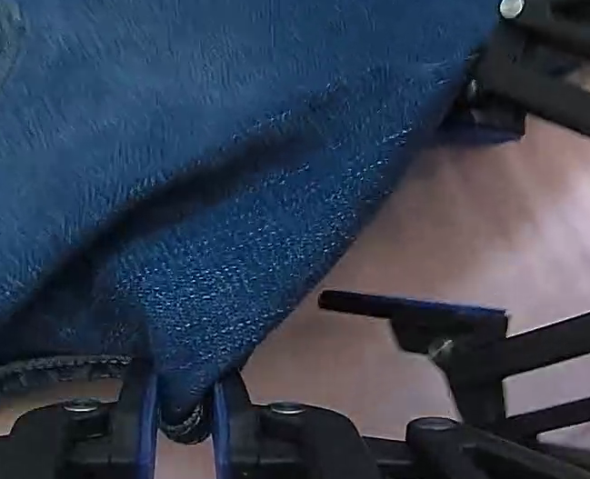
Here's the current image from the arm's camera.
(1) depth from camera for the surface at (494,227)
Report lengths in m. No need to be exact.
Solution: 0.28 m.
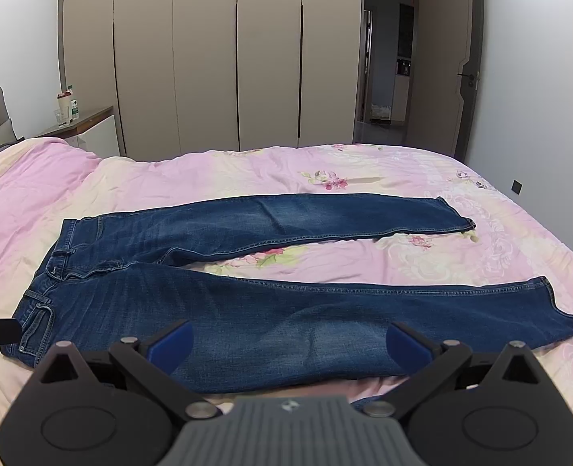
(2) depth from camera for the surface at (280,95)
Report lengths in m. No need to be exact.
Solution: 2.03 m.
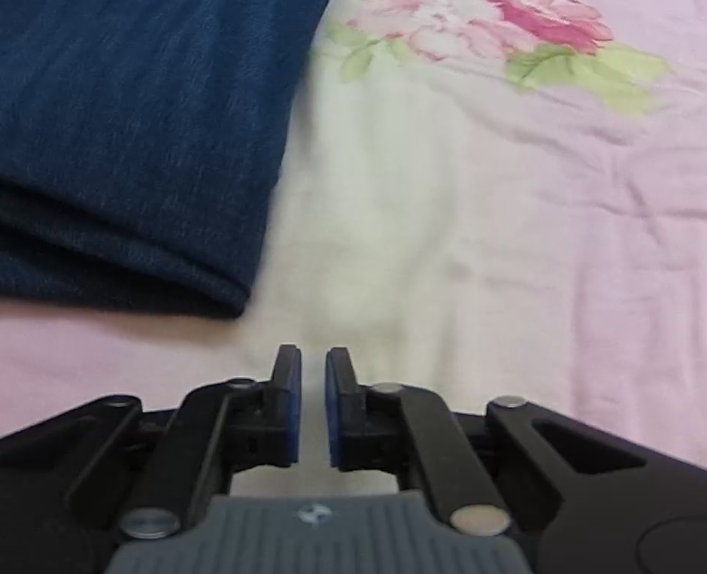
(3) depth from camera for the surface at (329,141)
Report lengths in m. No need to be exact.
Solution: 0.21 m.
